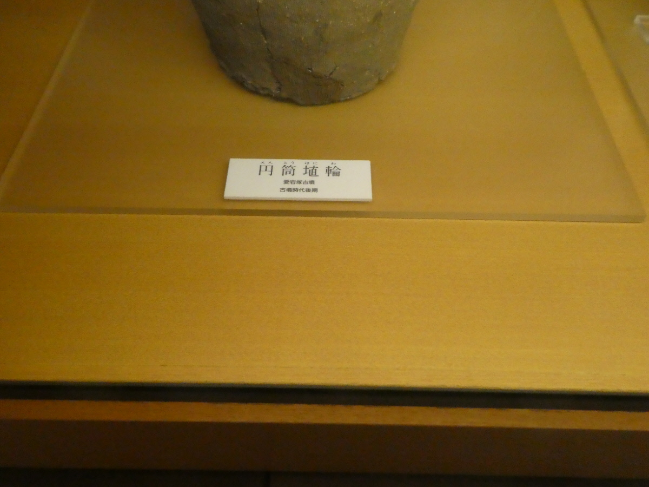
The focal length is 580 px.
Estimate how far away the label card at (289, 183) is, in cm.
58.6
